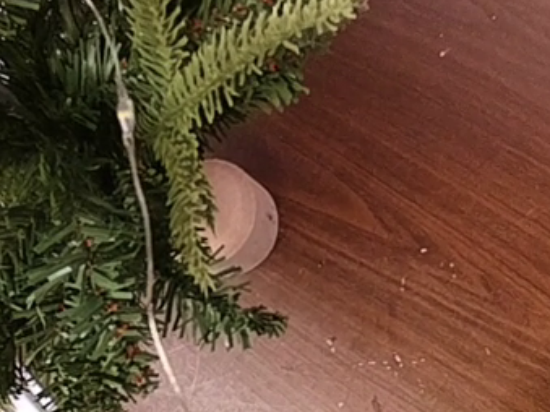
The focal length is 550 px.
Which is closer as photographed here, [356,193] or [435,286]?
[435,286]

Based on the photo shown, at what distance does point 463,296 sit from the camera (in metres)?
0.353

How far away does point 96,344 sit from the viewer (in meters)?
0.155

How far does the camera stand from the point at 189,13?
171 mm

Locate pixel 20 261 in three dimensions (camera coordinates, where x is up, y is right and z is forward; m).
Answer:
(-0.023, -0.104, 0.209)

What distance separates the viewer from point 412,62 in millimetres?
405

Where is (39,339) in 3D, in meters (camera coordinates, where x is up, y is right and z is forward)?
(-0.048, -0.084, 0.181)

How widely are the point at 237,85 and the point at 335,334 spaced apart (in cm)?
25.6

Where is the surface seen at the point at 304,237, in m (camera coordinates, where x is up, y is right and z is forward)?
(-0.023, 0.021, 0.398)

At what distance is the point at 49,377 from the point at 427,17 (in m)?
0.374

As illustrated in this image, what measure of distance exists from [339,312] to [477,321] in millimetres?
95

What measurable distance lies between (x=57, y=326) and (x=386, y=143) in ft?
0.939

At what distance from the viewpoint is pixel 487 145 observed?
372mm

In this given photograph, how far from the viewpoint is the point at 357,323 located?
14.59 inches

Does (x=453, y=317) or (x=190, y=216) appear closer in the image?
(x=190, y=216)

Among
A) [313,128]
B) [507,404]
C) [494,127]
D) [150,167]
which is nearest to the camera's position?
[150,167]

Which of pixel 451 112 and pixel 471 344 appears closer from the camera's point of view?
pixel 471 344

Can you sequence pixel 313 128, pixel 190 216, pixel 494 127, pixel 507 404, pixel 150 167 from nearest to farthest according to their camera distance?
pixel 190 216, pixel 150 167, pixel 507 404, pixel 494 127, pixel 313 128

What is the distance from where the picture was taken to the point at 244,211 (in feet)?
1.195

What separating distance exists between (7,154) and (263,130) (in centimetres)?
25.5

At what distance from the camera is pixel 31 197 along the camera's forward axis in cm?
22.0

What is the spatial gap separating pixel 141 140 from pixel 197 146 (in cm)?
3.2

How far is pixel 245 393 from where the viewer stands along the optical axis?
38.2 cm
